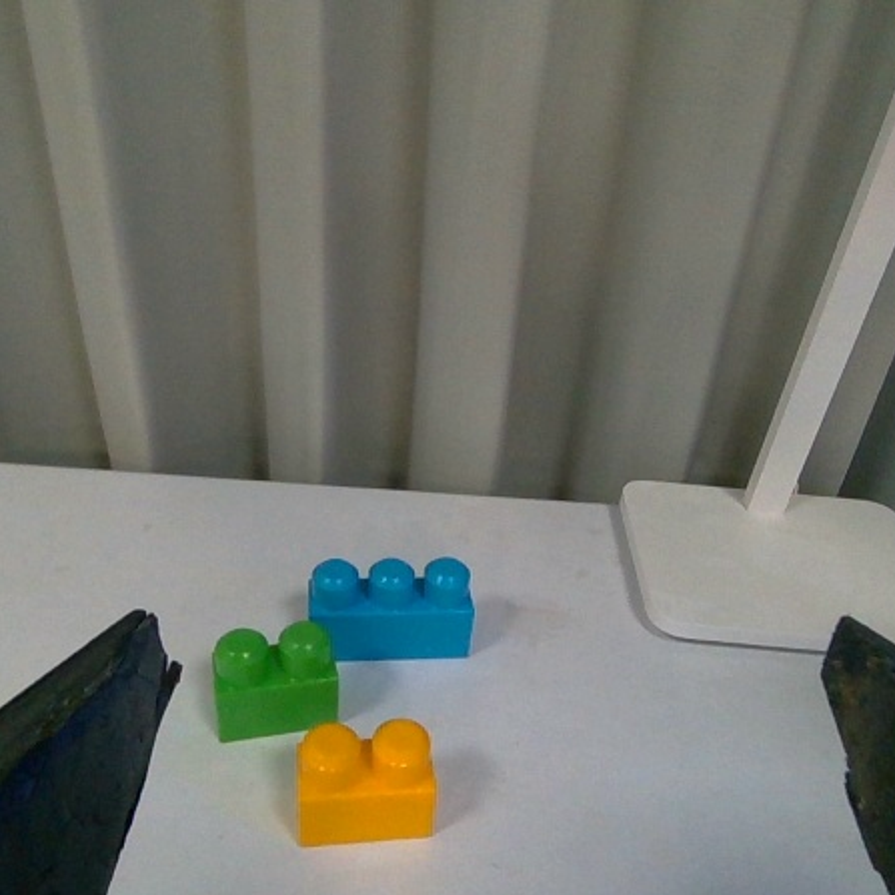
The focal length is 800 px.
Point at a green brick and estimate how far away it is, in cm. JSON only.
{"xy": [275, 683], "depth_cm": 41.5}
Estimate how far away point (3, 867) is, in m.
0.068
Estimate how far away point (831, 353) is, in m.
0.534
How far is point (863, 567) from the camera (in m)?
0.578
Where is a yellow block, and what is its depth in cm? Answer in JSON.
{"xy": [367, 787], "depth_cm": 36.7}
